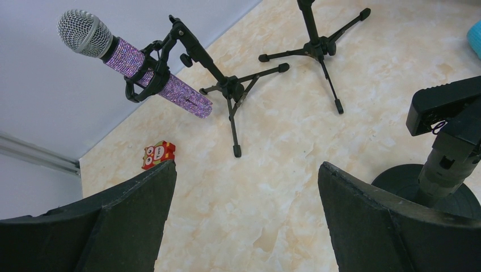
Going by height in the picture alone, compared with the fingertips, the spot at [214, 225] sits lower.
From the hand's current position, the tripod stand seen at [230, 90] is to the left.
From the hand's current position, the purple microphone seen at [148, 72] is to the left.
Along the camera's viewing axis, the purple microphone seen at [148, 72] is 34 centimeters out.
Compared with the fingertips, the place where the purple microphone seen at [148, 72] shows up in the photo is higher.
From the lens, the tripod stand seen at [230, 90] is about 42 centimeters away.
